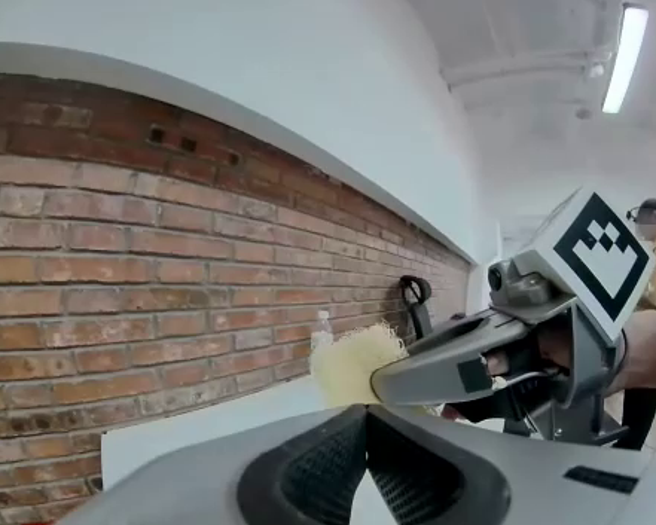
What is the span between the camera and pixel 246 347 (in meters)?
0.570

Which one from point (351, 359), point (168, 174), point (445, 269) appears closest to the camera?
point (351, 359)

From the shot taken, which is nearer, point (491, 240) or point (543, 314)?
point (543, 314)

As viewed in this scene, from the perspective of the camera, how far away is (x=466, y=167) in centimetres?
187.7

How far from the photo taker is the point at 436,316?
1688 millimetres

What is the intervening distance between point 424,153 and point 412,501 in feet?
4.435

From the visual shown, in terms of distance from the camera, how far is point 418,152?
3.458 ft

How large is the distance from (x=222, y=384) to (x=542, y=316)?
2.114 ft

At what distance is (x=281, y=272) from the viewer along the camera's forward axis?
66.4 cm

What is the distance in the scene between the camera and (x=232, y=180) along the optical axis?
56.2 centimetres

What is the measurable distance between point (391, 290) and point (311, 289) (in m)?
0.546

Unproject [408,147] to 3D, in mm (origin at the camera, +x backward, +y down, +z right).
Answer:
(-960, -539, 352)

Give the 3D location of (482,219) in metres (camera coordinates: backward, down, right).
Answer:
(-2.529, -0.624, 1.975)

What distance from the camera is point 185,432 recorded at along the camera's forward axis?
0.368 meters

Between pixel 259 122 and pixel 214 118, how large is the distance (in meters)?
0.103

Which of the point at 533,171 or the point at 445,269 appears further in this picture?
the point at 533,171

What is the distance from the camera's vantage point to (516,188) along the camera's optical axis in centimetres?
238.9

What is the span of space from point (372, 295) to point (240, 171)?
71.9 centimetres

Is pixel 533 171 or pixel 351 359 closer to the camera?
pixel 351 359

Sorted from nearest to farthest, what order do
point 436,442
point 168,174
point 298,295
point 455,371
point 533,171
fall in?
point 436,442, point 455,371, point 168,174, point 298,295, point 533,171

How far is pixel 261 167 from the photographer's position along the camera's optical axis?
615 mm

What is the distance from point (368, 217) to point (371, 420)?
3.102 ft

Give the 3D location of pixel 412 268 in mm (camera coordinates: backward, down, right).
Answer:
(-1323, 29, 518)
